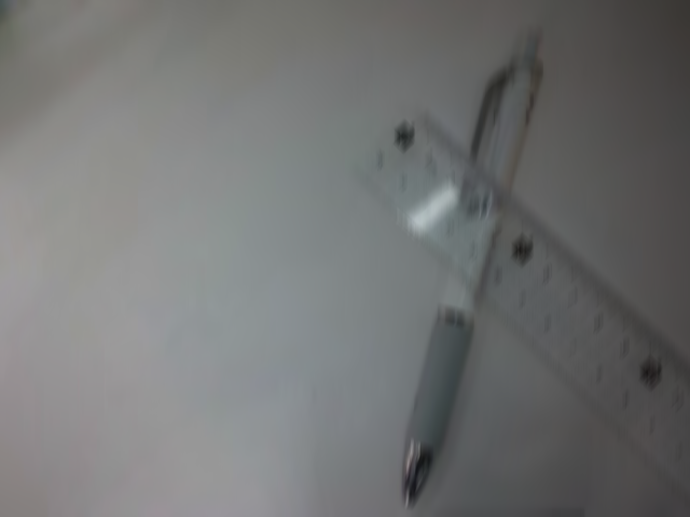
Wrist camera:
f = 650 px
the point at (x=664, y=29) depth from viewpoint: 20.9 cm
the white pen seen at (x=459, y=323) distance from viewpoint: 19.5 cm
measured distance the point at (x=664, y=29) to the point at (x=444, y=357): 12.6 cm
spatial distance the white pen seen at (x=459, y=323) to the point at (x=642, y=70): 9.9 cm
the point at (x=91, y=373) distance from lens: 21.3 cm
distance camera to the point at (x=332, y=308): 20.6 cm
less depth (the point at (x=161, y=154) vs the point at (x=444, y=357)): The point at (x=444, y=357)
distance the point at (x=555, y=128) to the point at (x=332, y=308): 9.1 cm
